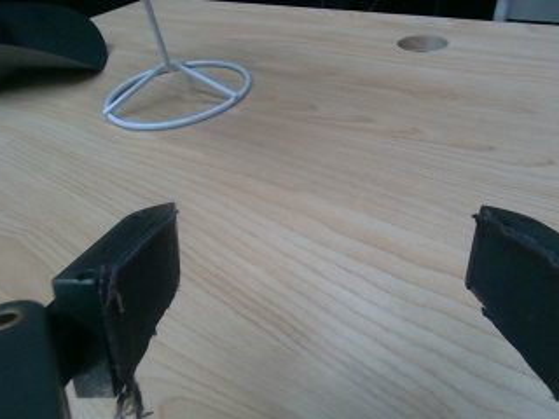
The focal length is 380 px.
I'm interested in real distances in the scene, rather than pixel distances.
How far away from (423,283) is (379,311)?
25 mm

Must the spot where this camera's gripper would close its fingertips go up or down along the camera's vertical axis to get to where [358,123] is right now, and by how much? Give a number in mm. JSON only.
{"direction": "up", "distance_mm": 70}

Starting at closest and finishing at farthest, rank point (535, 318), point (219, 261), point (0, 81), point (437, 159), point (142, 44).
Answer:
point (535, 318), point (219, 261), point (437, 159), point (0, 81), point (142, 44)

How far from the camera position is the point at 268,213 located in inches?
8.58

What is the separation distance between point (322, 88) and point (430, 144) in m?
0.121

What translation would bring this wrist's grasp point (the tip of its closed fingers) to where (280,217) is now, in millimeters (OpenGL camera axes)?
(-10, 2, -102)

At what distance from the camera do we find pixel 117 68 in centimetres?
43.5

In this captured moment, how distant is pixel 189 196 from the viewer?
0.784ft

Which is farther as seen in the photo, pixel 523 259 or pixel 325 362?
pixel 325 362

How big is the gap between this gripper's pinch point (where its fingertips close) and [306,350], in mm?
65

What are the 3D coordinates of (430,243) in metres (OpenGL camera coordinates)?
(0.075, -0.017, -0.187)

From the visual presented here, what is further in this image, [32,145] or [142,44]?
[142,44]

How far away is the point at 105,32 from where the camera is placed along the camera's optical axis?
0.565 m

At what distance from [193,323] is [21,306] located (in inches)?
4.39

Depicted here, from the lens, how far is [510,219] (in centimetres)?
8.5

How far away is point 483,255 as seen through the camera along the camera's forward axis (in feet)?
0.296

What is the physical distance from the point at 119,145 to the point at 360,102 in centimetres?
19.4

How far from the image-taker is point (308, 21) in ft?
1.580

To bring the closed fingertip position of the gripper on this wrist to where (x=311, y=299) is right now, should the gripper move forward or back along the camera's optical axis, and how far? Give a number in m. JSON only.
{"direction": "forward", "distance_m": 0.059}

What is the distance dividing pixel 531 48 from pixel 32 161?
17.46 inches

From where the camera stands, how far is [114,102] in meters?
0.342

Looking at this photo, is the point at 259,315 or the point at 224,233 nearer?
the point at 259,315

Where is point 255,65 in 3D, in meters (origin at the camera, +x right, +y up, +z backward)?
(-0.024, 0.148, -0.391)

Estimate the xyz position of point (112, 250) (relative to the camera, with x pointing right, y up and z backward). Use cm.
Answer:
(-3.2, -0.8, -7.2)

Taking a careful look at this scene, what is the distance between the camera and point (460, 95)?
0.295 m

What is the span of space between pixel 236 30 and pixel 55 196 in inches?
13.16

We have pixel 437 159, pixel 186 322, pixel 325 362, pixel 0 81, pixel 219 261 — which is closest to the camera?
pixel 325 362
